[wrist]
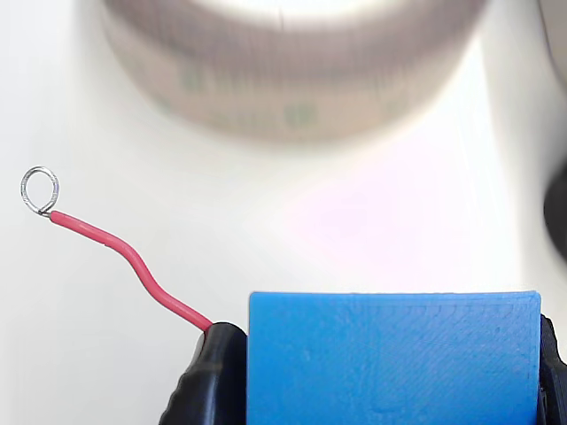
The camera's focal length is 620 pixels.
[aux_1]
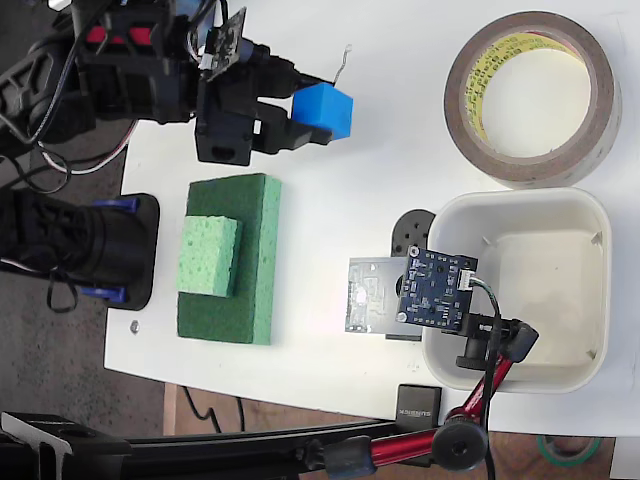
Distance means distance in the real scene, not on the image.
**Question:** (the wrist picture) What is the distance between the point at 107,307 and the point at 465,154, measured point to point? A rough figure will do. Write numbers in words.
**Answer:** eighteen centimetres

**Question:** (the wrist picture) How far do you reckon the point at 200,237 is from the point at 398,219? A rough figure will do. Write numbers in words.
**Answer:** nine centimetres

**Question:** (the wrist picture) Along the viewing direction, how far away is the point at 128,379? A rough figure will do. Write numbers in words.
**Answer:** twenty-three centimetres

